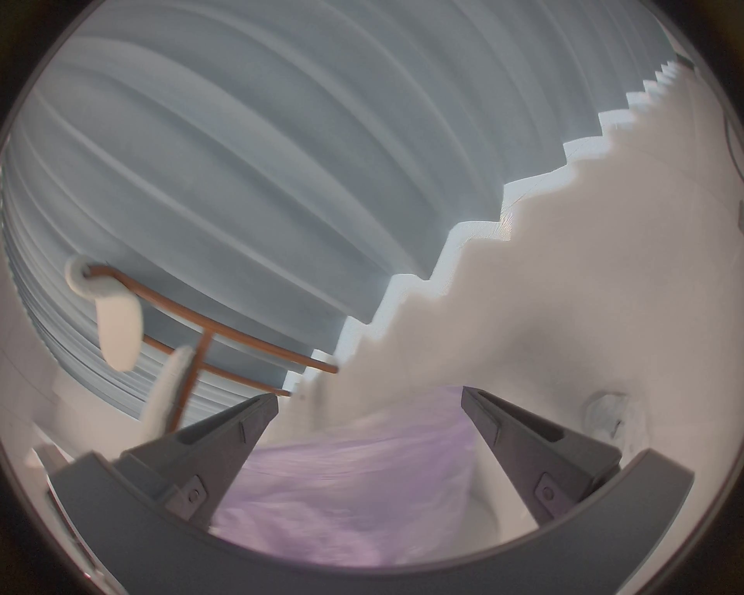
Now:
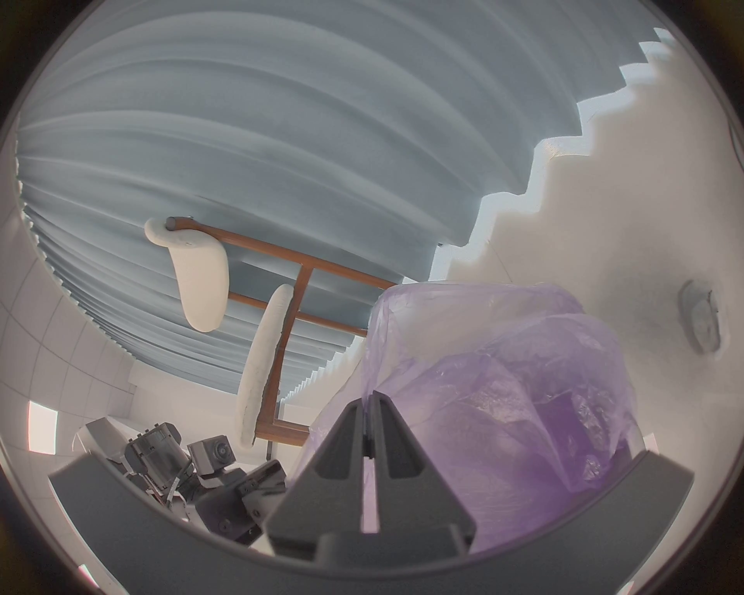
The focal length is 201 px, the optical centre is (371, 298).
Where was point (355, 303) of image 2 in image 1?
[267, 363]
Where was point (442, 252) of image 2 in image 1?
[351, 326]
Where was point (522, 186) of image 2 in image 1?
[426, 273]
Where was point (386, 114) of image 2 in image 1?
[295, 191]
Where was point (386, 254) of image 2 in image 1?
[290, 324]
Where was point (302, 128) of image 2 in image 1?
[209, 197]
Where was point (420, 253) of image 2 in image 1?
[328, 325]
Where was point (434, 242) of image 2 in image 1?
[344, 315]
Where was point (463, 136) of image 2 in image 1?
[364, 222]
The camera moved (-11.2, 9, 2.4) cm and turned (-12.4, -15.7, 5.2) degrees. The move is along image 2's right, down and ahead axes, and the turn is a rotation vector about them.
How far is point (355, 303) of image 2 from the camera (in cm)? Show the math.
Same point in image 1: (267, 363)
Lens distortion: too large to triangulate
Depth by eye ≈ 80.6 cm
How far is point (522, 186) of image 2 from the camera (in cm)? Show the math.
Same point in image 1: (426, 273)
Lens distortion: too large to triangulate
Depth by eye ≈ 36.6 cm
